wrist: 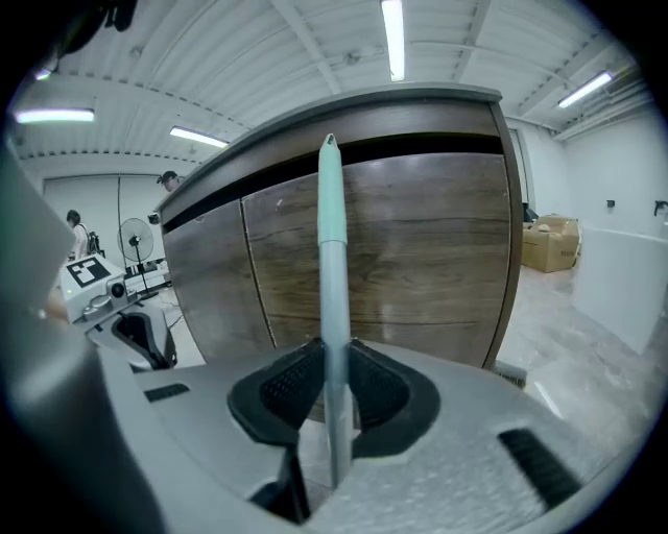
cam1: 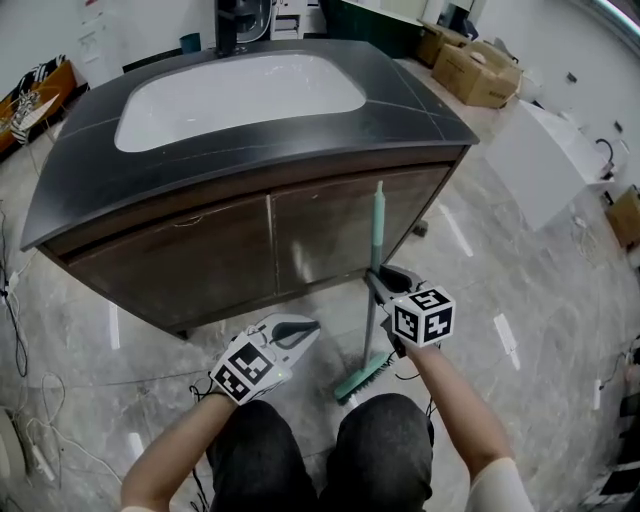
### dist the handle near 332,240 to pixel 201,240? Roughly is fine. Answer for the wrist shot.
approximately 333 mm

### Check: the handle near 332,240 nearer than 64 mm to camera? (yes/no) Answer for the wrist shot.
no

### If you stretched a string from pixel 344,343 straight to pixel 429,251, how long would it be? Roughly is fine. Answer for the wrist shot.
approximately 146 mm

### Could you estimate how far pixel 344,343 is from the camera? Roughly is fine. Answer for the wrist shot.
approximately 102 mm

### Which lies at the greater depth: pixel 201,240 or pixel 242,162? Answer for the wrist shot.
pixel 201,240

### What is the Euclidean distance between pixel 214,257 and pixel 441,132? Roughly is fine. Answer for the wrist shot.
approximately 422 mm

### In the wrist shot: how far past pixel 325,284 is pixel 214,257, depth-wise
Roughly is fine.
approximately 168 mm

